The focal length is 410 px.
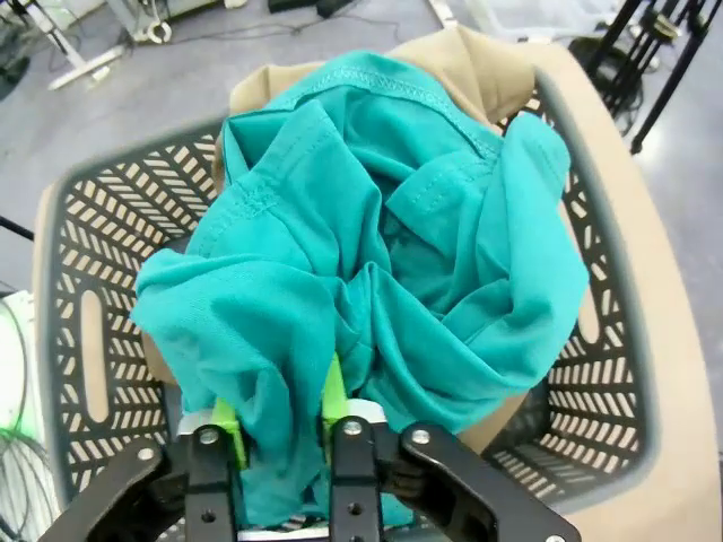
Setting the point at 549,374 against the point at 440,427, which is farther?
the point at 549,374

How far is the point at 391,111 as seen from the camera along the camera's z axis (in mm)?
163

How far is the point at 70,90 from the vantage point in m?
1.564

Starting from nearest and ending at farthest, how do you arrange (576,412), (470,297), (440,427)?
1. (440,427)
2. (470,297)
3. (576,412)

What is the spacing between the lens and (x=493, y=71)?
0.602 ft

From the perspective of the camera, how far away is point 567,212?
19.6 cm

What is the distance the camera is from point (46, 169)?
145.5cm

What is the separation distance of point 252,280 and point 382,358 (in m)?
0.055

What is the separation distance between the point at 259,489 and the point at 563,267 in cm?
12.6

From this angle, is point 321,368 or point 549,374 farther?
point 549,374

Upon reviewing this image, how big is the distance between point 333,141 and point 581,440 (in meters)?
0.204

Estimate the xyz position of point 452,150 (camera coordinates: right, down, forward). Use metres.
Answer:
(0.036, -0.051, 0.155)

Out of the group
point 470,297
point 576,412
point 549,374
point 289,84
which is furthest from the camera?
point 549,374

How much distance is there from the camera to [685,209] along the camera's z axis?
1167 millimetres

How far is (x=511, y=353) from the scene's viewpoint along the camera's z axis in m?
0.123

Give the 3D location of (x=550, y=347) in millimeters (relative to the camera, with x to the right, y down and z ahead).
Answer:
(60, 21, 120)

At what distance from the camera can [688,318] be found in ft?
0.869

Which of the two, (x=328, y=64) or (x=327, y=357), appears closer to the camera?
(x=327, y=357)

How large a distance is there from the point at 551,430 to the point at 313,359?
8.16 inches

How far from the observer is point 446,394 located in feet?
0.428

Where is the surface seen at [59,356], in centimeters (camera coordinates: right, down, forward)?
(-17.3, 4.3, 18.5)

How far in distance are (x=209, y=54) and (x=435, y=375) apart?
184.1 centimetres

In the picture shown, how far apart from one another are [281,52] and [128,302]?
1.547 m
